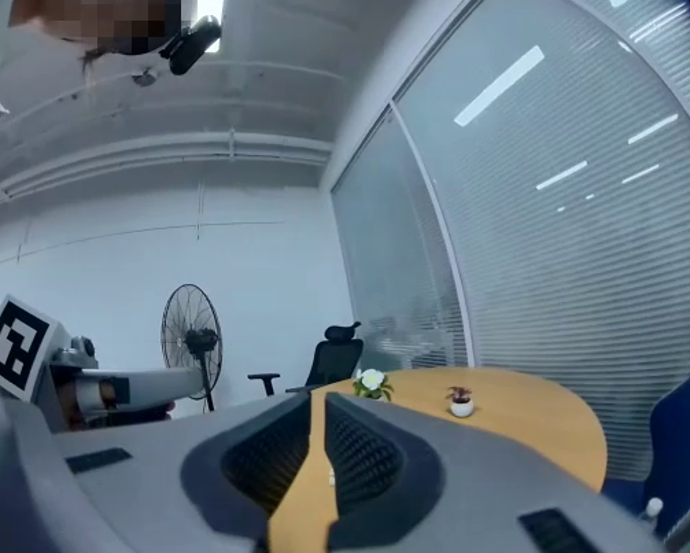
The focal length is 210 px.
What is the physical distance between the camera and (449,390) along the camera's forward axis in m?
0.665

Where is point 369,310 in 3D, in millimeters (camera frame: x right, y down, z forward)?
(203, 277, 1659)

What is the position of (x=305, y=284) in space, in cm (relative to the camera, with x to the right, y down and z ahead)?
(-38.2, 7.8, 195.4)

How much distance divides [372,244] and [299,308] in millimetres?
877

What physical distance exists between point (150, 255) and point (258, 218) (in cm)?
114.0

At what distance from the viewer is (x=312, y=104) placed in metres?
2.061

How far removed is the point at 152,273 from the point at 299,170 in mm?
1989

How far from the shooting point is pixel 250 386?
4.979ft

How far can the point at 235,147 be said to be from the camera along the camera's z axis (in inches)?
64.03

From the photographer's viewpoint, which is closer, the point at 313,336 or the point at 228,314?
the point at 228,314

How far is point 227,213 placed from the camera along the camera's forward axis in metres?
1.868

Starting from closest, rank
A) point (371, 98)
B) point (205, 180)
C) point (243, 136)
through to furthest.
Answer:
point (371, 98)
point (243, 136)
point (205, 180)

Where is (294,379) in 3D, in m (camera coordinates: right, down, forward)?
(-0.440, 0.918, 1.669)

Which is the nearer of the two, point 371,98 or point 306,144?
point 371,98

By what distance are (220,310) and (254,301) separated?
0.320 meters

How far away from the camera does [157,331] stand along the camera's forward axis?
132.4 cm

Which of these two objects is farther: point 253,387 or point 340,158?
point 340,158

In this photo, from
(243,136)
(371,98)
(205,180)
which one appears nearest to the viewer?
(371,98)

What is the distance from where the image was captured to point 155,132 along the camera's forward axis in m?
1.555

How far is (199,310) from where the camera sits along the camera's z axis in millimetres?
1242

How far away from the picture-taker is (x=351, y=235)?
1.843 meters

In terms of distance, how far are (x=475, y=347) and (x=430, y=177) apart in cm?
89.7

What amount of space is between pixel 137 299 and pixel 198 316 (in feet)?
2.663
